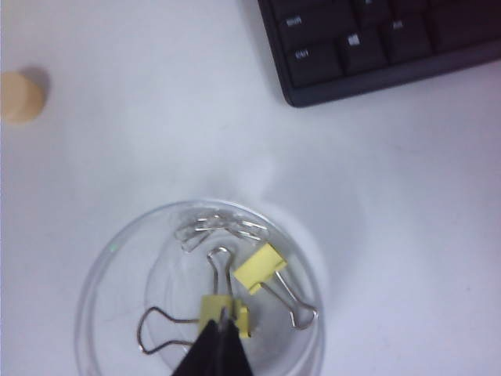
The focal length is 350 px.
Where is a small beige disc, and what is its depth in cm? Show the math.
Location: (19, 95)
Edge pixels: (23, 74), (23, 122)
Span in pixels = 122 - 74 = 48 px
True span ≈ 3.2 cm
Depth = focal length * true span / span in pixels = 350 * 3.2 / 48 = 23.3 cm
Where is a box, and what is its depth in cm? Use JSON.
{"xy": [117, 243], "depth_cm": 21.0}
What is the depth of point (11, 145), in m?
0.23
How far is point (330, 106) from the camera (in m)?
0.21
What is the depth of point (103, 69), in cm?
22.6
